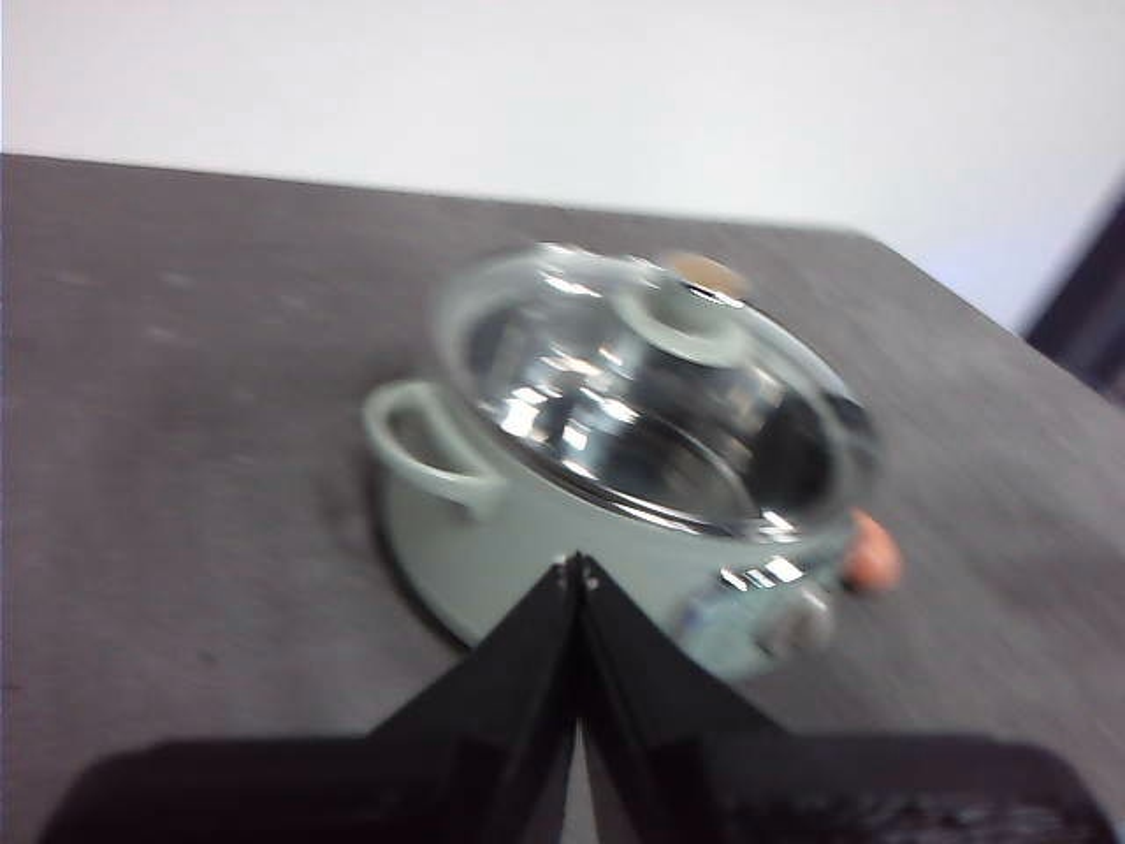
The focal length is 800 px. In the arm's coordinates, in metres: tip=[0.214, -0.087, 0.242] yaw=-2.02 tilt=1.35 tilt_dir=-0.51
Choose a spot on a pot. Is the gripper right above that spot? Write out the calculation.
Pot: pixel (580, 526)
Going straight down, the gripper lands: below the image
Gap right in the image ≈ 0.034 m
Gap up in the image ≈ 0.148 m
Image right, in the arm's axes = (cos(yaw), sin(yaw)) = (cos(-2.02), sin(-2.02)) = (-0.434, -0.901)
Image up, in the arm's axes = (-sin(yaw), cos(yaw)) = (0.901, -0.434)
Move = gap right · image right + gap up · image up = 0.034 · (-0.434, -0.901) + 0.148 · (0.901, -0.434) = (0.119, -0.095) m
Target = tip + move = (0.214, -0.087) + (0.119, -0.095) = (0.333, -0.182) m
Length of the move = √(0.119² + (-0.095)²) = 0.152 m
Lined up (within 0.02 m)? 0.152 ≥ 0.02, so no
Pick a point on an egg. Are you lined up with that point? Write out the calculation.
Egg: pixel (874, 556)
Going straight down, the gripper lands: below the image
Gap right in the image ≈ 0.258 m
Gap up in the image ≈ 0.289 m
Image right, in the arm's axes = (cos(yaw), sin(yaw)) = (cos(-2.02), sin(-2.02)) = (-0.434, -0.901)
Image up, in the arm's axes = (-sin(yaw), cos(yaw)) = (0.901, -0.434)
Move = gap right · image right + gap up · image up = 0.258 · (-0.434, -0.901) + 0.289 · (0.901, -0.434) = (0.148, -0.358) m
Target = tip + move = (0.214, -0.087) + (0.148, -0.358) = (0.362, -0.445) m
Length of the move = √(0.148² + (-0.358)²) = 0.387 m
Lined up (within 0.02 m)? 0.387 ≥ 0.02, so no
